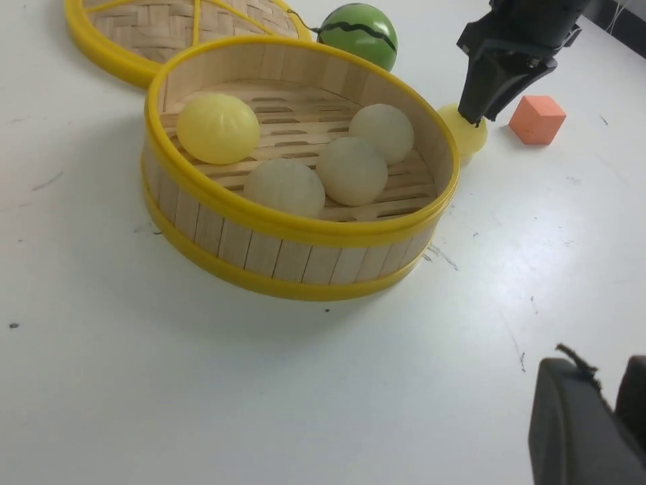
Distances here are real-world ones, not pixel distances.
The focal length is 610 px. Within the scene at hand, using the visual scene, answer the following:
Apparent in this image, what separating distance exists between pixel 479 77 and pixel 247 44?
7.37 inches

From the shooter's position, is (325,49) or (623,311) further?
(325,49)

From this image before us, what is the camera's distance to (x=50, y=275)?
36.7cm

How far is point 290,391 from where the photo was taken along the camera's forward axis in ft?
1.15

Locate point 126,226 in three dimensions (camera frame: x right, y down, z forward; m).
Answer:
(-0.127, -0.010, 0.407)

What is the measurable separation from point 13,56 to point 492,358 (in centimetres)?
43.4

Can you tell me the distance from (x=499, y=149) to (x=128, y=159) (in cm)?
34.5

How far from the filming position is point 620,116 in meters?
0.71

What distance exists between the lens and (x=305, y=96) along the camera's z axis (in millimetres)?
515

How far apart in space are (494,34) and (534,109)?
0.554ft

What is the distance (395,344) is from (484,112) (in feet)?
0.79

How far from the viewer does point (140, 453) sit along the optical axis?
1.006 ft

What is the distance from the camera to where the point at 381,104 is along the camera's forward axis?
468 millimetres

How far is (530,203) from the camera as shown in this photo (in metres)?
0.54

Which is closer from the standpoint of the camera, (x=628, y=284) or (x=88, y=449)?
(x=88, y=449)

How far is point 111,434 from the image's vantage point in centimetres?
31.1

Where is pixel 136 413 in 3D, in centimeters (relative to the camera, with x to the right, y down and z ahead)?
(-9.6, 8.8, 32.1)

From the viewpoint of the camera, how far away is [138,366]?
0.34 m

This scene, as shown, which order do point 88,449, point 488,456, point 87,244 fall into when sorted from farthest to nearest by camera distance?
point 87,244, point 488,456, point 88,449

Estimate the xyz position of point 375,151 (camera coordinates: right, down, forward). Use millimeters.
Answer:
(37, -64, 429)

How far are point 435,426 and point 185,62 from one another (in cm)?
30.1

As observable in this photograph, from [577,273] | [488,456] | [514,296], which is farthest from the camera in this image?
[577,273]

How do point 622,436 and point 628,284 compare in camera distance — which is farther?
point 628,284
